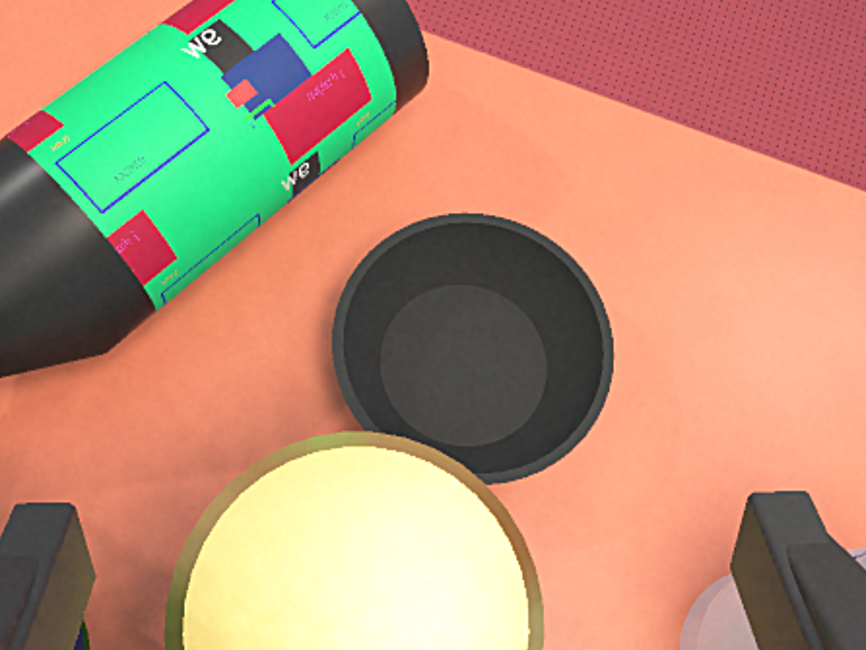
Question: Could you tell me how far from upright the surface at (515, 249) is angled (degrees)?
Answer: about 24 degrees

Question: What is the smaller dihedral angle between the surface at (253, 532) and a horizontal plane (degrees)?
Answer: about 0 degrees

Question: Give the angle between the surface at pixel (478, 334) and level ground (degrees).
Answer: about 0 degrees

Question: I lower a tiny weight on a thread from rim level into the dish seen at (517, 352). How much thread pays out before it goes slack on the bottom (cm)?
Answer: about 2.3 centimeters

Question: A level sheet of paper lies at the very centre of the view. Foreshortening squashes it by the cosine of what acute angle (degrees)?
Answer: about 19 degrees

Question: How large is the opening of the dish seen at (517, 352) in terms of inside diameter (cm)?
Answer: about 7.9 centimeters

